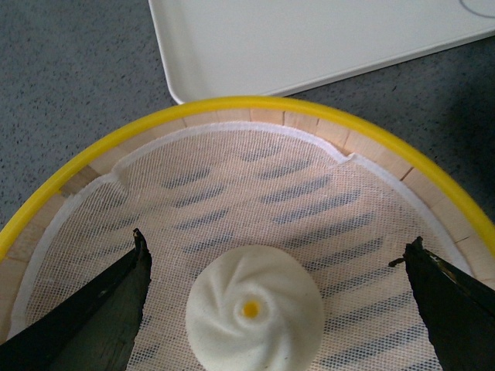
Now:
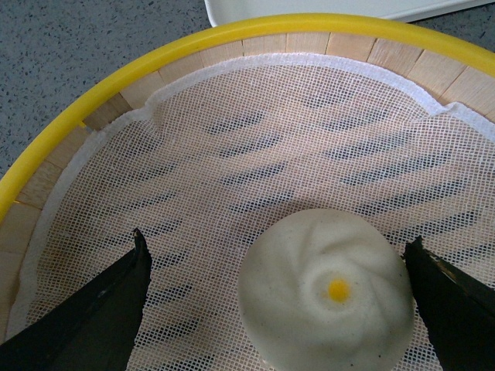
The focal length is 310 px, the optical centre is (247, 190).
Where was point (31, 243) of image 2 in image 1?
[20, 290]
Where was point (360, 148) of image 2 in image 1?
[289, 191]
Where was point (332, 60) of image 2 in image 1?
[258, 125]
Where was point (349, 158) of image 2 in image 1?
[281, 200]
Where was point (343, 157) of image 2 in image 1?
[276, 200]
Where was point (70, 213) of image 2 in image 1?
[53, 262]
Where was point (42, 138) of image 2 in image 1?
[28, 205]
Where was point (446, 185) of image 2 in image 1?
[358, 217]
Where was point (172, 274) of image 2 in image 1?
hidden
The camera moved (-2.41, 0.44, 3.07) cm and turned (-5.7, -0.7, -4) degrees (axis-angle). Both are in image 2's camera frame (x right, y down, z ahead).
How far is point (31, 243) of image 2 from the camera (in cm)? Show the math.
Match in image 1: (20, 290)
Lens distortion: small
Corrected for the turn = (20, 290) rotated by (5.7, 0.7, 4) degrees = (26, 241)
Parallax in x = 26 − 31 = -5 px, too small to triangulate
Depth ≈ 11.2 cm
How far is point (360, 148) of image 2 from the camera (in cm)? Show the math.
Match in image 1: (289, 191)
Lens distortion: small
Corrected for the turn = (289, 191) rotated by (5.7, 0.7, 4) degrees = (294, 163)
Parallax in x = 294 − 360 = -66 px
Pixels from centre = 294 − 247 = 47 px
Depth = (focal length × move right − pixels from centre × move ahead) / parallax = (310 × (-2.41) − 47 × 3.07) / (-66) = (-747.1 − 144.29) / (-66) = -891.39 / (-66) = 13.5 cm
